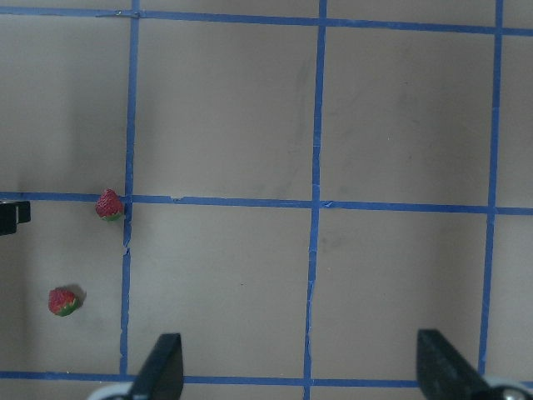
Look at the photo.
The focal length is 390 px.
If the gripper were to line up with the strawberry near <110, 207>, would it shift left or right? left
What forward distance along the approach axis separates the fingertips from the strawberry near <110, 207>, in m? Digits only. 0.321
